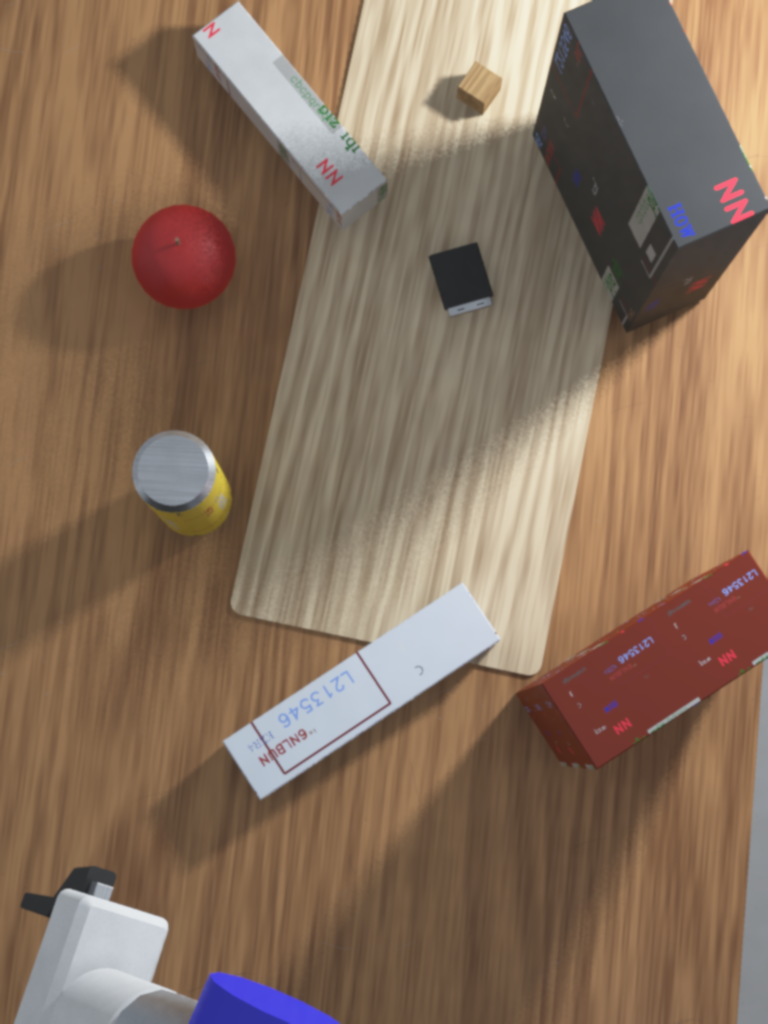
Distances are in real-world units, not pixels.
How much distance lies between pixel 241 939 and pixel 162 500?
31.8 cm

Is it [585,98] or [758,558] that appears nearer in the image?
[585,98]

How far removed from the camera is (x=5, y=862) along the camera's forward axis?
120.4 cm

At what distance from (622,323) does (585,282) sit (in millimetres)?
40

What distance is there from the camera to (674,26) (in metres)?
1.057

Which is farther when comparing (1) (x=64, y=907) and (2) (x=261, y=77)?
(2) (x=261, y=77)

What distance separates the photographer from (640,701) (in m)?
1.028

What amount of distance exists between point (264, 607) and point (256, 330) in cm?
20.0

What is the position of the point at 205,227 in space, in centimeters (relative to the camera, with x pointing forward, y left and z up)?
(120.1, 12.3, 19.6)

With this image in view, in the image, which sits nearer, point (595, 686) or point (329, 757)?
point (595, 686)

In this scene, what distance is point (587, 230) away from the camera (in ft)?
4.046

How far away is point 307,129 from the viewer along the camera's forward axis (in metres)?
1.232

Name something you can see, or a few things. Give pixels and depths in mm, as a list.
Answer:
- can (182,482): 1104 mm

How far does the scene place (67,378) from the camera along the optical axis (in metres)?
1.249

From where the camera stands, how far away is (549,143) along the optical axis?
4.042 feet

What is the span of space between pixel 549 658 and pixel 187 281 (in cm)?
36.3

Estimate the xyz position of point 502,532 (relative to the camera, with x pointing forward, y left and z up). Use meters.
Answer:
(1.233, -0.084, -0.014)

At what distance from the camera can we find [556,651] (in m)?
1.225
